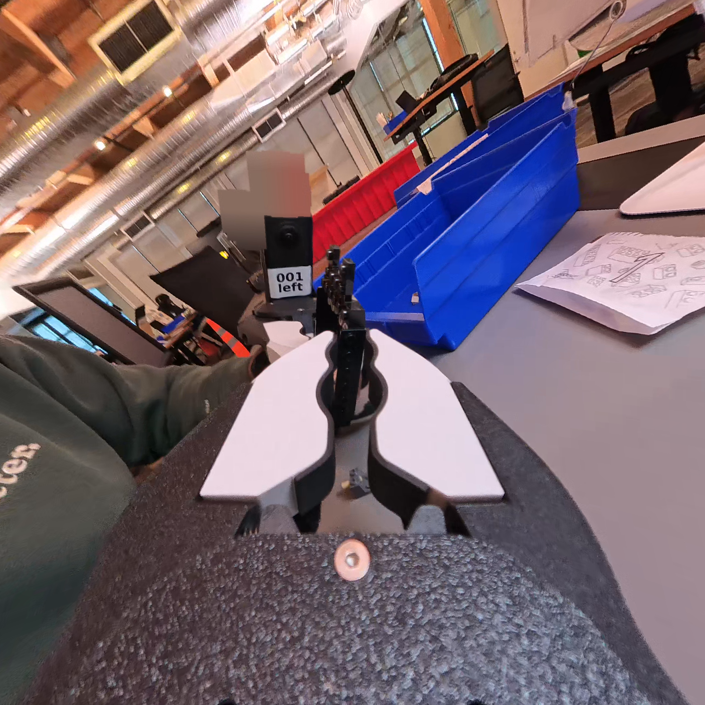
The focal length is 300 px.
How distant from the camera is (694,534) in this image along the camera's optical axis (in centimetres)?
11.6

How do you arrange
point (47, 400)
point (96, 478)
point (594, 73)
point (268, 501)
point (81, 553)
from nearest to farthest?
point (268, 501) → point (81, 553) → point (96, 478) → point (47, 400) → point (594, 73)

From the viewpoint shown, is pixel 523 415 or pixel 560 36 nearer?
pixel 523 415

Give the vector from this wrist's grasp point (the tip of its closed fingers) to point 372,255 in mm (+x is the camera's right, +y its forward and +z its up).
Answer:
(30, 299, 137)

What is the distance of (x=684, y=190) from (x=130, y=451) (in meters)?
0.63

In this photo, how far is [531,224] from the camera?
0.31 meters

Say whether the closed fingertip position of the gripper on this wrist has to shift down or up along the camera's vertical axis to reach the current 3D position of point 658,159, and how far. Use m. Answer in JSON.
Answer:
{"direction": "up", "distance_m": 0.216}

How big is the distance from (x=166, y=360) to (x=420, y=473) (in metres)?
0.91

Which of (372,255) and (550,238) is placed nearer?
(550,238)

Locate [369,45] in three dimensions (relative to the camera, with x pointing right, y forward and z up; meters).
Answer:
(0.270, 4.789, 4.973)

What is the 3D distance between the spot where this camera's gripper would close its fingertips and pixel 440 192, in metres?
0.45

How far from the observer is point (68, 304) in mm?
665

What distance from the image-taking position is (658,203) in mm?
277

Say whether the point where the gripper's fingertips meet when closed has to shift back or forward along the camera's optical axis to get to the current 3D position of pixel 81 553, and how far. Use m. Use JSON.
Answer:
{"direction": "forward", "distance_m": 0.061}

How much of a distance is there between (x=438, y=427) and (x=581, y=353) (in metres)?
0.19

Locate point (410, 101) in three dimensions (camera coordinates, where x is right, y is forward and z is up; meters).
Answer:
(0.593, 3.031, 2.568)

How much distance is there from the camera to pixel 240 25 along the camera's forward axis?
9.489ft

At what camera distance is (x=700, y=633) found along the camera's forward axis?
0.10 m

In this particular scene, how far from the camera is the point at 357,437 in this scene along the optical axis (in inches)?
10.66

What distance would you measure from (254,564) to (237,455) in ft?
0.09

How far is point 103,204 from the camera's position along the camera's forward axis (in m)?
4.29

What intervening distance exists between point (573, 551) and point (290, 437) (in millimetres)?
63

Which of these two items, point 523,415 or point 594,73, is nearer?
point 523,415

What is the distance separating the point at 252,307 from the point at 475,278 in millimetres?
746

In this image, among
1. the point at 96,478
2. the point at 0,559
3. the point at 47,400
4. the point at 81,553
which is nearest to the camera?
the point at 0,559

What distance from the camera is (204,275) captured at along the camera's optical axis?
3.984ft

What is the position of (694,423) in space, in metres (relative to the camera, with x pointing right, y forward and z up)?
(0.163, 0.141, -0.034)
